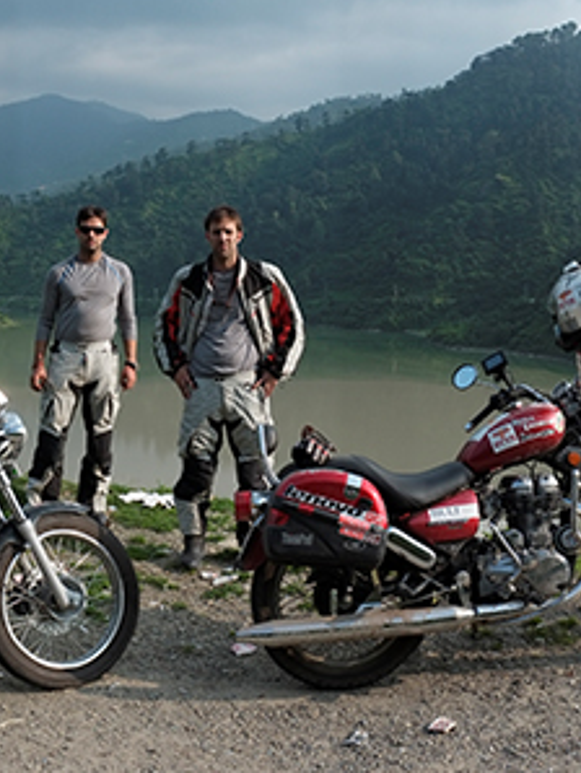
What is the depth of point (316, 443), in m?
3.623
